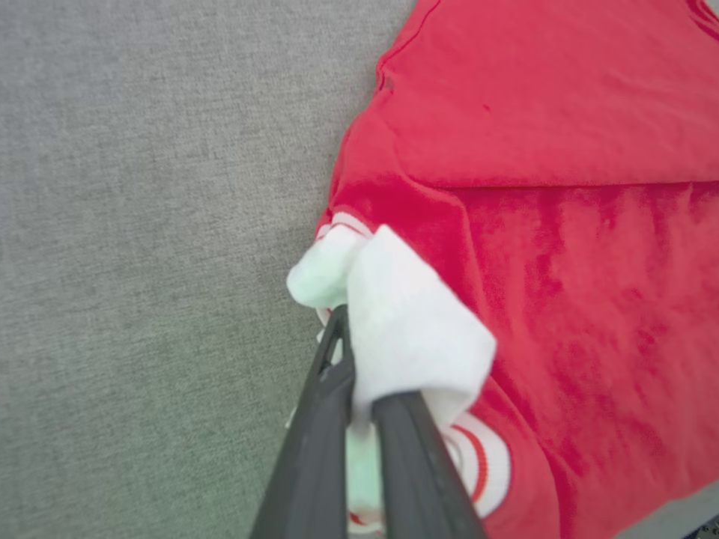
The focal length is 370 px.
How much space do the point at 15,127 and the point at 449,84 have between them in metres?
0.172

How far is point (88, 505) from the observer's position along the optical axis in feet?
0.366

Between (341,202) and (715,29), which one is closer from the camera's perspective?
(341,202)

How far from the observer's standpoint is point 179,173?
0.438 ft

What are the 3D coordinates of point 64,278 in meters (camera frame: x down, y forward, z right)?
(0.003, 0.119, -0.097)

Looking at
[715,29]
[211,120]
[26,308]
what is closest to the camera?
[26,308]

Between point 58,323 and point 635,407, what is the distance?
21.8 centimetres

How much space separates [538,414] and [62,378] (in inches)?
6.52

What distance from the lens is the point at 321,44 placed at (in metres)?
0.160

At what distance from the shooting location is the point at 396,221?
138mm

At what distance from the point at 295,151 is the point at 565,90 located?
0.446 ft

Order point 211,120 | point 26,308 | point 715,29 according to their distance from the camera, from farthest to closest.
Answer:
point 715,29 → point 211,120 → point 26,308

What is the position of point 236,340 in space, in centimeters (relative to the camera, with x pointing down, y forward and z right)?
(2.5, 12.7, -4.2)

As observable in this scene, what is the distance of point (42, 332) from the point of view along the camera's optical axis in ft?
0.377

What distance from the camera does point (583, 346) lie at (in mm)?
152

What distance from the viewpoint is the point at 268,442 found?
0.411ft

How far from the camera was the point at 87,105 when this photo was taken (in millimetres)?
134

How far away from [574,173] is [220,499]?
0.612 ft

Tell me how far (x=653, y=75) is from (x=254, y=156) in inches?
8.70

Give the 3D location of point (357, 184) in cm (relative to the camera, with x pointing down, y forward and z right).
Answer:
(-3.0, 13.1, -0.1)

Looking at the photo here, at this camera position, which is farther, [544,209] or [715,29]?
[715,29]

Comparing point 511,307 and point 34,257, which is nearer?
point 34,257

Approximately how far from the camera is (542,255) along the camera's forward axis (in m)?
0.157
